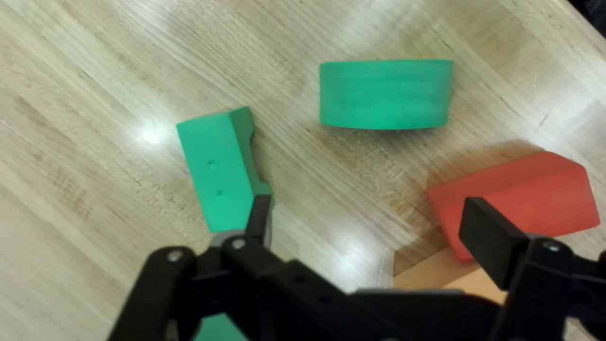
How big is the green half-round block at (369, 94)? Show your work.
Physical size ≈ 7.5 cm
Endpoints: (320, 95), (450, 94)
Apparent size = √((450 - 320)² + (95 - 94)²) = 130 px
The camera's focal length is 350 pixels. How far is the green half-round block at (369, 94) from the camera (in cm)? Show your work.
Distance = focal length × physical size / apparent size = 350 × 7.5 / 130 = 20.2 cm
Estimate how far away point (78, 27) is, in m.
0.24
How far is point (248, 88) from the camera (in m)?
0.24
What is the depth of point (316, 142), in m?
0.24
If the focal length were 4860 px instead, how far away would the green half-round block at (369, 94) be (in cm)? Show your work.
Distance = focal length × physical size / apparent size = 4860 × 7.5 / 130 = 280.4 cm
